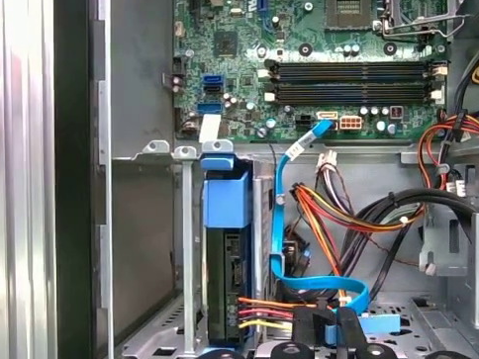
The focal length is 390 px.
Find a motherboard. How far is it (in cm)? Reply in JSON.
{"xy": [303, 28], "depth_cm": 35.4}
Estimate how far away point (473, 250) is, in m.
0.206
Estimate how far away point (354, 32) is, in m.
0.352
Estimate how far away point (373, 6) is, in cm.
35.0
